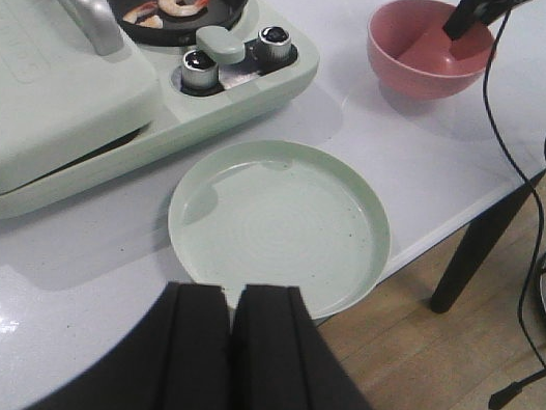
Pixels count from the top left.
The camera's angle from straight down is 39 deg.
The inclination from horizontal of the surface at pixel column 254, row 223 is 0 deg.
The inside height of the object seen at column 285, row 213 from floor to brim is 1.5 centimetres.
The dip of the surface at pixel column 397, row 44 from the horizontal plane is 68 deg.
